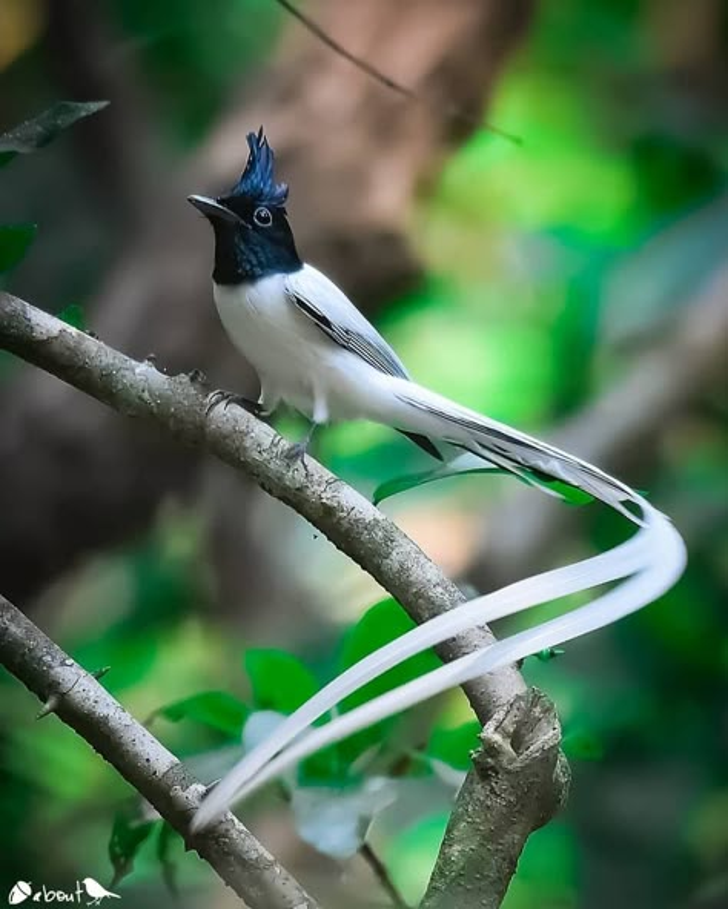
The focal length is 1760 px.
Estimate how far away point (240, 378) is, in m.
0.877
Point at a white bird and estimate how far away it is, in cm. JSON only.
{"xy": [380, 387], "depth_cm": 66.0}
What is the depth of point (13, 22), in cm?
84.9
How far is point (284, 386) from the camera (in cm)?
67.0
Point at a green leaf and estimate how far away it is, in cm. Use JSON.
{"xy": [472, 469], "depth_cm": 63.6}
